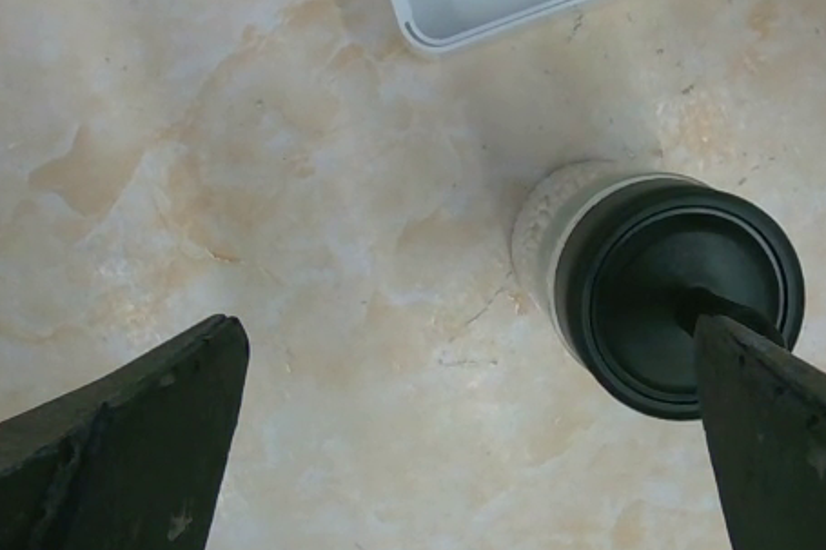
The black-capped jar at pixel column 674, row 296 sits 72 mm from the gripper's fingertips.
